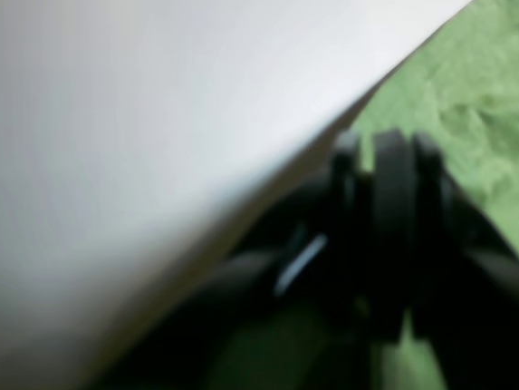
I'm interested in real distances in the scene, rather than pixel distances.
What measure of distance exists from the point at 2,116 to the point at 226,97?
0.074 m

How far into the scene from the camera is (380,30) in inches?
9.39

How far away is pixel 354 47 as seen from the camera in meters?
0.231

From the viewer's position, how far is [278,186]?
20.5cm

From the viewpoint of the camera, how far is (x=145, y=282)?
0.184m

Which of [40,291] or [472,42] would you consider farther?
[472,42]

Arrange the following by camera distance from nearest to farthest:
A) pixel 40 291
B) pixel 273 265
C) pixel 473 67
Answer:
pixel 273 265
pixel 40 291
pixel 473 67

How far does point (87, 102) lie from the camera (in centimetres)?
19.2

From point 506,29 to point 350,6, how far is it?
9.4 cm

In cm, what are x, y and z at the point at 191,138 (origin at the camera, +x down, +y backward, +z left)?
(-2.1, -20.0, 2.4)

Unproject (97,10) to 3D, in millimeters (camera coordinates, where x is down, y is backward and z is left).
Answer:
(-68, -200, 57)

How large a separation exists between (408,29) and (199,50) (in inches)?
4.27

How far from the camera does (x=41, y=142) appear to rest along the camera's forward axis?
0.185m

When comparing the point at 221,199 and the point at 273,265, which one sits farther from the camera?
the point at 221,199

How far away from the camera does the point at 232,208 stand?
0.650 feet

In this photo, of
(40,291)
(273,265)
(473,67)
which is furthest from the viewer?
(473,67)

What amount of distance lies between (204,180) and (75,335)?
0.219 ft

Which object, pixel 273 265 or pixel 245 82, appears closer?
pixel 273 265

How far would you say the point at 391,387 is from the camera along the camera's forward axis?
0.182 meters

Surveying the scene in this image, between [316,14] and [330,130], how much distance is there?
5.7 cm

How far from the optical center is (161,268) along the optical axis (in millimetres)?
187

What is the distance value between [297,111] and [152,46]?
61 millimetres

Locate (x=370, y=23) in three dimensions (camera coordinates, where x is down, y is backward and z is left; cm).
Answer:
(-8.5, -23.7, -5.5)
